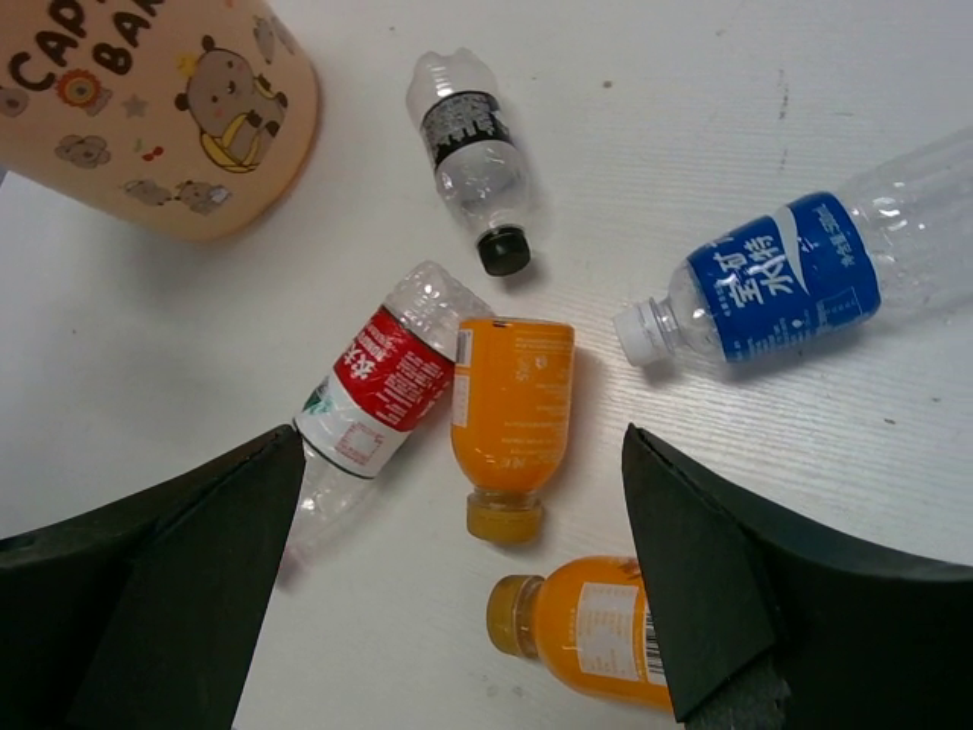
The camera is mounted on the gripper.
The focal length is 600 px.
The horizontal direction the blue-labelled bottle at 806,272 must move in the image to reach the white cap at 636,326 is left.
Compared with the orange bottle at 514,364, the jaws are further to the left in the image.
